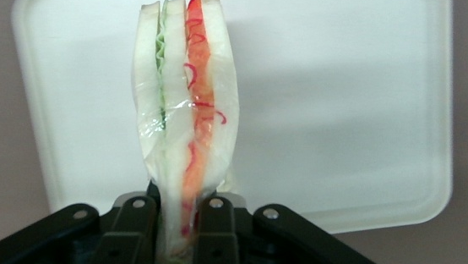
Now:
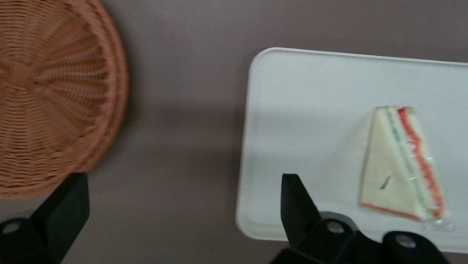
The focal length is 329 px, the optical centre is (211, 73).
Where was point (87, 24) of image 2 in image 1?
out of view
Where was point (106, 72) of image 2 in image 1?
out of view
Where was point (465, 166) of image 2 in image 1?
[379, 104]
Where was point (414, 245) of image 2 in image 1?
on the gripper
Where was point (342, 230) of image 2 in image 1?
on the gripper
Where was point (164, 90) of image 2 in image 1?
out of view
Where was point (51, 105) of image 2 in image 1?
out of view
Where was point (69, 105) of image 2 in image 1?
out of view
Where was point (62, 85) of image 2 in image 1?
out of view
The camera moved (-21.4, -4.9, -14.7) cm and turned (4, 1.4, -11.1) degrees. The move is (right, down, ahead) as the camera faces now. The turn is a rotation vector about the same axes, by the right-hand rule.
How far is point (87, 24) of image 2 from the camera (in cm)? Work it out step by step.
Same point in image 1: out of view, so can't triangulate
Depth by eye ~ 41.6 cm
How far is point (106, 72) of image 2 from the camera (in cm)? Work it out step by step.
Same point in image 1: out of view, so can't triangulate
Depth by eye ~ 42.2 cm
